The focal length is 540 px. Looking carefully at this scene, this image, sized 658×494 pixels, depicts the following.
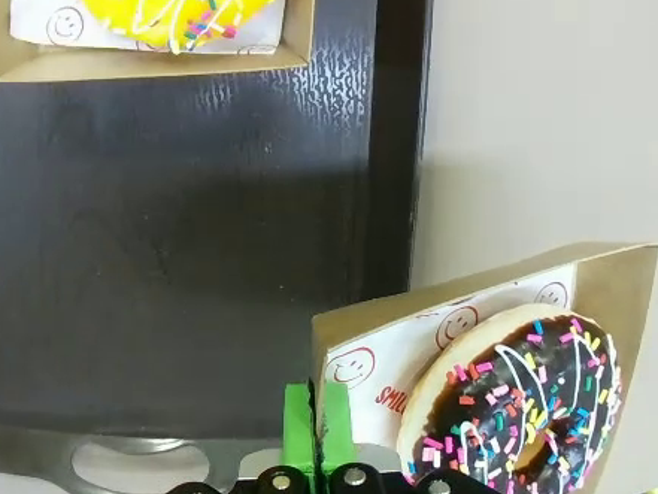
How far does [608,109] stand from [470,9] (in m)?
0.10

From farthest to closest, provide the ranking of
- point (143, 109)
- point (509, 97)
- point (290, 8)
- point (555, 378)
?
point (509, 97), point (143, 109), point (290, 8), point (555, 378)

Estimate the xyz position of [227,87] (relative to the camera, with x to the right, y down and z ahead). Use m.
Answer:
(-0.046, -0.072, 0.234)

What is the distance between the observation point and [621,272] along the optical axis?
184 millimetres

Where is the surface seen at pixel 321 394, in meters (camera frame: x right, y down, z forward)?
(-0.002, 0.036, 0.129)

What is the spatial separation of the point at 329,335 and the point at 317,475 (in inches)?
1.73

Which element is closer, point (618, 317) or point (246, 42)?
point (618, 317)

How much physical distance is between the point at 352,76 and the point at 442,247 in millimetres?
102

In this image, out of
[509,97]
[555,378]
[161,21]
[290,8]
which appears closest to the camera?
[555,378]

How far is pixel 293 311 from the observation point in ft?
0.92

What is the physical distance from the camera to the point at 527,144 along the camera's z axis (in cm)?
27.0

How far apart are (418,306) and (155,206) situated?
0.494 ft

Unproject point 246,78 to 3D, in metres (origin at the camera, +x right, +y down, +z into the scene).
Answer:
(-0.037, -0.076, 0.234)

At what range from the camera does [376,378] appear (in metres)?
0.16

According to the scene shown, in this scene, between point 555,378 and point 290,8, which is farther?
point 290,8

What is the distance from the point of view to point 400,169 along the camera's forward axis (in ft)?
0.80

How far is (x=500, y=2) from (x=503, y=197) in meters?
0.10

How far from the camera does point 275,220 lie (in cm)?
26.0

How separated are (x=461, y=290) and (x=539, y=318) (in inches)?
1.23

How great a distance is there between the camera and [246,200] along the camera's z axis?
255mm

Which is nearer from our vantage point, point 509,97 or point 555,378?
point 555,378

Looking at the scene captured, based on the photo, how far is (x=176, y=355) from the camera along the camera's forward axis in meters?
0.28

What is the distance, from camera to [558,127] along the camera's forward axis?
27.0 centimetres
